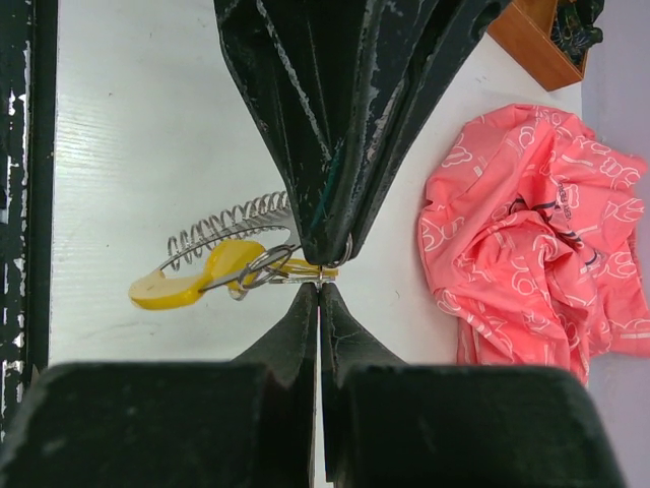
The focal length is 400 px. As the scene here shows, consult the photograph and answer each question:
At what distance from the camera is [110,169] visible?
0.286 m

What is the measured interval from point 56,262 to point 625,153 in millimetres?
741

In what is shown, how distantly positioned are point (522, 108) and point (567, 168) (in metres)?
0.130

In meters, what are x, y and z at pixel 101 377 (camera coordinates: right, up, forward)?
(-0.019, -0.011, 0.034)

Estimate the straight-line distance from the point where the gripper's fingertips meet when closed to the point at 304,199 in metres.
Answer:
0.040

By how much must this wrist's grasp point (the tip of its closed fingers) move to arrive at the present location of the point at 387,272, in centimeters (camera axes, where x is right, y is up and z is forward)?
(6.7, -1.2, 26.5)

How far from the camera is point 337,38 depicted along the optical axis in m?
0.097

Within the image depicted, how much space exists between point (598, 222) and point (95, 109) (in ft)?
2.001

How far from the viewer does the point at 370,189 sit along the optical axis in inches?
4.52

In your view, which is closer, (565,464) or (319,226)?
(565,464)

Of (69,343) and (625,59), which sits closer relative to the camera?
(69,343)

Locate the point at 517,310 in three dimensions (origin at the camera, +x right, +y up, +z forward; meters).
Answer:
(0.204, -0.069, 0.417)

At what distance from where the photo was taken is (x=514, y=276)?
1.425ft

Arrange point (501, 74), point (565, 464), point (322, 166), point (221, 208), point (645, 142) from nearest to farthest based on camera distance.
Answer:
point (565, 464), point (322, 166), point (221, 208), point (501, 74), point (645, 142)

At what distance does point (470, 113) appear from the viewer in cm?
49.0

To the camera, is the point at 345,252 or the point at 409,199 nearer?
the point at 345,252

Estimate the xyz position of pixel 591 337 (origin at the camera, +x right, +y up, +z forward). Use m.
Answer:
(0.368, -0.126, 0.541)

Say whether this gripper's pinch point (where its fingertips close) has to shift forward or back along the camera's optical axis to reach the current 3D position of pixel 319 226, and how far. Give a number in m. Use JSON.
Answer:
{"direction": "back", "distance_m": 0.029}

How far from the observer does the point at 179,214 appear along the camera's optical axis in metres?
0.310

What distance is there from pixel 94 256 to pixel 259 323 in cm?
13.7

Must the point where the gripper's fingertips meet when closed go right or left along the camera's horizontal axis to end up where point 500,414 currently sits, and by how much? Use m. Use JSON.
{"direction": "right", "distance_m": 0.016}

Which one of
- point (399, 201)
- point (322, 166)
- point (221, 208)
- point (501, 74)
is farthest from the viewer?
point (501, 74)

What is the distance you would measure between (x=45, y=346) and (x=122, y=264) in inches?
2.80

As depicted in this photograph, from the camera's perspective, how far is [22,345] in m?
0.256

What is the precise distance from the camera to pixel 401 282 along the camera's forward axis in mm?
424

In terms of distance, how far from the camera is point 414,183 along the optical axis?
43.7 centimetres

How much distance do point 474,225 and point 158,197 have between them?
0.292m
